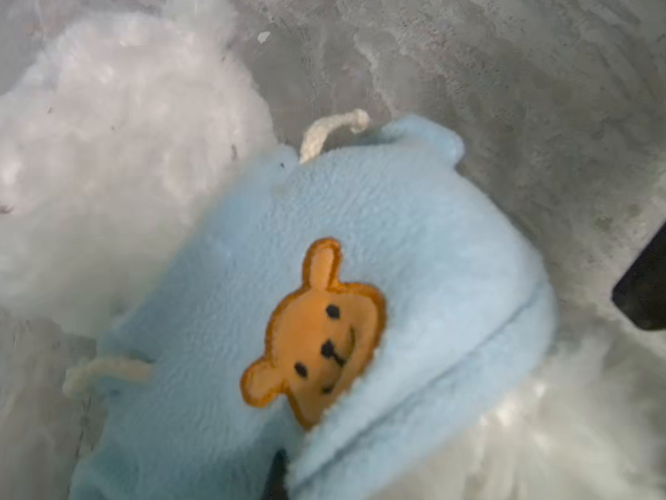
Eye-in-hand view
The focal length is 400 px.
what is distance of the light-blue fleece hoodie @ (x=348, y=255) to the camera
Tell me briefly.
Estimated at 9.7 cm.
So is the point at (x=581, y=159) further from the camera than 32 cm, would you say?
nope
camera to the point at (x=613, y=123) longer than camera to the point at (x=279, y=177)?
yep
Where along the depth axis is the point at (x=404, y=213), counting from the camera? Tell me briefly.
About 9.6 cm from the camera.
